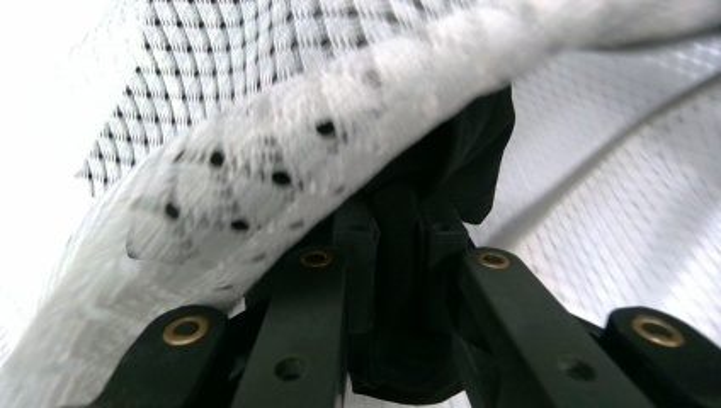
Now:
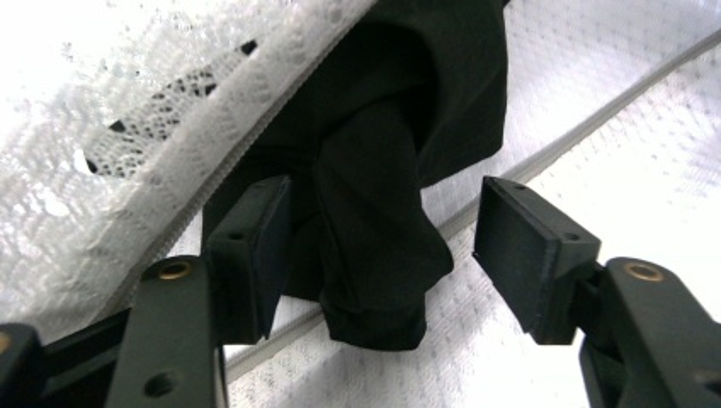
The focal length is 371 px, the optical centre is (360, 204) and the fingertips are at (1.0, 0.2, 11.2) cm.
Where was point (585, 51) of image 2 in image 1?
[568, 106]
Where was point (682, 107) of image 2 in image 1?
[657, 158]
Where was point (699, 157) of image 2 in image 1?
[674, 204]
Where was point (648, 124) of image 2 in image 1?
[628, 174]
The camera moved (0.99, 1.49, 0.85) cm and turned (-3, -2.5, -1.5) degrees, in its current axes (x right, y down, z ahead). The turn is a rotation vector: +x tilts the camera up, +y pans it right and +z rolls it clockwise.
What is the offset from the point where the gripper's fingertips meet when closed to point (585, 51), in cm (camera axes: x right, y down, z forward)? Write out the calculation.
Match in image 1: (568, 106)
Lens distortion: small
With the camera's turn undone = (568, 106) rotated by (3, 2.5, 1.5) degrees = (596, 88)
Shift in y = 88 - 51 = 37 px
Pixels from centre = 88 - 204 = -116 px
Depth = (focal length * move down - pixels from centre * move ahead) / shift = (371 * 1.49 - (-116) * 0.85) / 37 = (552.79 - (-98.6)) / 37 = 651.39 / 37 = 17.6 cm
Right of the camera = (x - centre x) * depth / focal length = (585 - 360) * 17.6 / 371 = 10.7 cm
Down from the camera = (y - centre y) * depth / focal length = (51 - 204) * 17.6 / 371 = -7.3 cm
Offset = (right, down, depth) - fingertips = (10.7, -7.3, 17.6) - (1.0, 0.2, 11.2) = (9.7, -7.5, 6.4) cm
Would closing now pinch that exact spot? no
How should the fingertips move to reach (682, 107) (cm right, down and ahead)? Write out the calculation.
Match in image 1: (657, 158)
Lens distortion: small
With the camera's turn undone = (657, 158) rotated by (3, 2.5, 1.5) degrees = (688, 144)
Shift in y = 144 - 107 = 37 px
Pixels from centre = 144 - 204 = -60 px
Depth = (focal length * move down - pixels from centre * move ahead) / shift = (371 * 1.49 - (-60) * 0.85) / 37 = (552.79 - (-51)) / 37 = 603.79 / 37 = 16.3 cm
Right of the camera: about 14.3 cm
Down from the camera: about -4.3 cm
Offset = (right, down, depth) - fingertips = (14.3, -4.3, 16.3) - (1.0, 0.2, 11.2) = (13.3, -4.5, 5.1) cm
Would closing now pinch that exact spot? no
